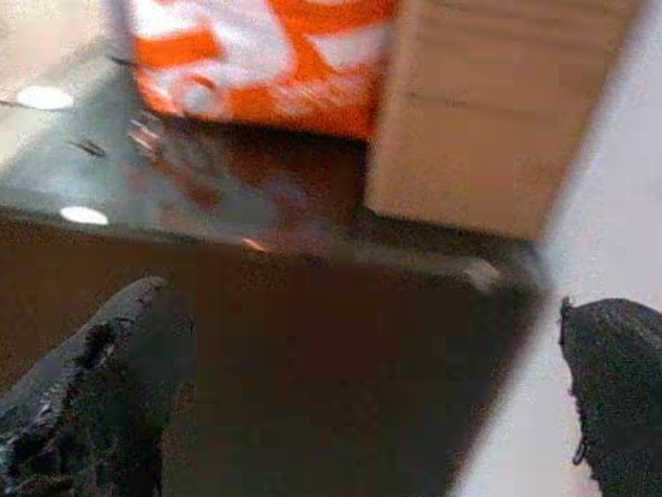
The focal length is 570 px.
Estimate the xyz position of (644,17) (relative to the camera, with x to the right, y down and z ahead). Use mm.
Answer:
(236, -174, 434)

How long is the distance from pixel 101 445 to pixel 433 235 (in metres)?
0.489

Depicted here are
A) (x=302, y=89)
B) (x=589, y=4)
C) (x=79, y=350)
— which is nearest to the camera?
(x=79, y=350)

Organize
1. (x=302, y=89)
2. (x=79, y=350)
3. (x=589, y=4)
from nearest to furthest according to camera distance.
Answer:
(x=79, y=350) → (x=589, y=4) → (x=302, y=89)

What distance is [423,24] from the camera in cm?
45.3

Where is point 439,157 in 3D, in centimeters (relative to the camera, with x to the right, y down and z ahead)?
(9.8, -8.1, 52.1)

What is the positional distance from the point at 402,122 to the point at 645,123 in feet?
0.618

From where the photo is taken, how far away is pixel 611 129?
46.1 cm

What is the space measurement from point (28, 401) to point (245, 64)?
590 millimetres

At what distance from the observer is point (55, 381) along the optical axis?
0.068m

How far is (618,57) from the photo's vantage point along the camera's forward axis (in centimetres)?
45.7

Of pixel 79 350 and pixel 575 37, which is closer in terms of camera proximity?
pixel 79 350

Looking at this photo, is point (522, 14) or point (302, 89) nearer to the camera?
point (522, 14)

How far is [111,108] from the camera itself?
0.671 meters

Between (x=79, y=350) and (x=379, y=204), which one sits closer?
(x=79, y=350)

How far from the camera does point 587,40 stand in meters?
0.450

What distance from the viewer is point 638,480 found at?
0.079 m

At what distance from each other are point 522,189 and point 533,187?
1.0 centimetres

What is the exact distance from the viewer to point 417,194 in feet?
1.792

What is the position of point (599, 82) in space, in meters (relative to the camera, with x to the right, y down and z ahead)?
(0.219, -0.135, 0.469)

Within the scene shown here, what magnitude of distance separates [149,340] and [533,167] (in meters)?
0.492

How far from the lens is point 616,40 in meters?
0.449
